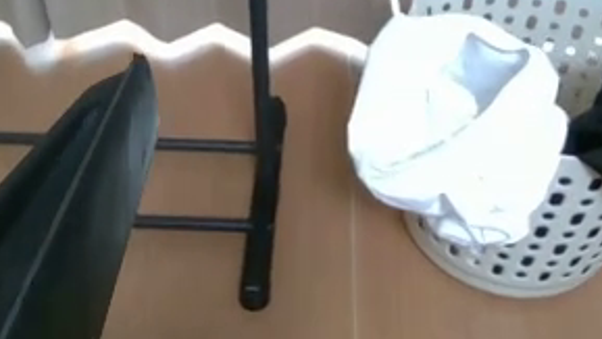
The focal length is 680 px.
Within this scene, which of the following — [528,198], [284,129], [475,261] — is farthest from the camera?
[284,129]

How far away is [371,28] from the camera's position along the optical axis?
4.217 ft

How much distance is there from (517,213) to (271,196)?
425mm

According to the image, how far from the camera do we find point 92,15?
129.9 cm

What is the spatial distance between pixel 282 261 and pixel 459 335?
26.8 cm

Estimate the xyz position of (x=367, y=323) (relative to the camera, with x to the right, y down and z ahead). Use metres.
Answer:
(0.091, 0.206, 0.927)

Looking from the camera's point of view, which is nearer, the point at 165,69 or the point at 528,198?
the point at 528,198

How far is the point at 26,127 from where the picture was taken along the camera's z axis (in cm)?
118.0

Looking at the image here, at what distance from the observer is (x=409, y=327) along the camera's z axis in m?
0.921

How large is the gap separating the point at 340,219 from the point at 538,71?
41.5 centimetres

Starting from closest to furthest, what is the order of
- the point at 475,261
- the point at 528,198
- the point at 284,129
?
the point at 528,198 < the point at 475,261 < the point at 284,129

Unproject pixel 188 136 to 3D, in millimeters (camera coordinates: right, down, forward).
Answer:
(-189, -58, 1172)

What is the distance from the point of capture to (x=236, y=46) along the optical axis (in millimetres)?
1331

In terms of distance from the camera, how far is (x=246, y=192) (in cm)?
108.5

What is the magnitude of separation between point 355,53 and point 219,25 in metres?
0.270

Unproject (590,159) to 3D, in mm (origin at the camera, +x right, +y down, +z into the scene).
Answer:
(300, -11, 684)

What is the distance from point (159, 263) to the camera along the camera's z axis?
99.4cm

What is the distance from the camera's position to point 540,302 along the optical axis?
0.945m

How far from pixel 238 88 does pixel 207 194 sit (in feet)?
0.848

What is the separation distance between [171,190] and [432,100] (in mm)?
499

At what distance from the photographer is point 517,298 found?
949 millimetres
